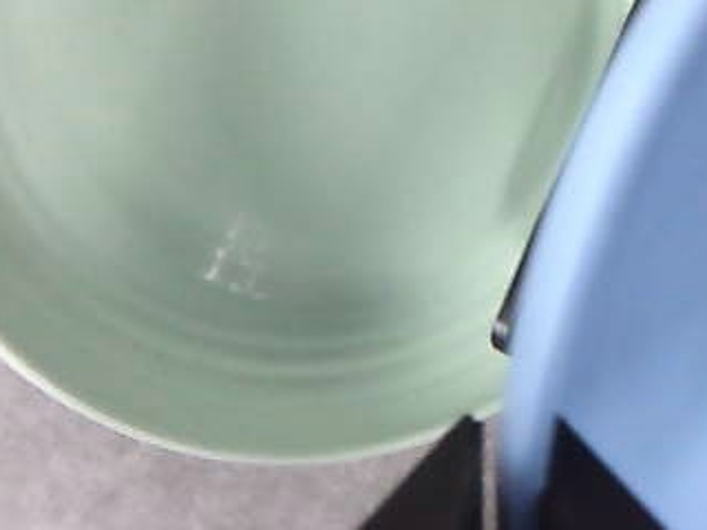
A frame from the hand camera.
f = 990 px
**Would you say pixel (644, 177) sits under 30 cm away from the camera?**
Yep

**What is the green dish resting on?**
The green dish is resting on a greyish surface.

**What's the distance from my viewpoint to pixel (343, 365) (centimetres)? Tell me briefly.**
Estimated at 24.3 cm.

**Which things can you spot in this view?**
I can see a light green dish, a blue curved object, a greyish surface, a thin dark-edged object partly hidden behind the blue one, and dark gripper parts.

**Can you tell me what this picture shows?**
A close-up view of a pale green round dish on a greyish surface, with a blurry blue curved object covering the right side and dark gripper parts at the bottom.

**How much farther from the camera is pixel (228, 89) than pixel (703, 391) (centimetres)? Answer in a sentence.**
The gap is 8.6 cm.

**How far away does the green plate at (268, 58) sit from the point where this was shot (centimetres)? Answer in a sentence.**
That's 23.1 cm.

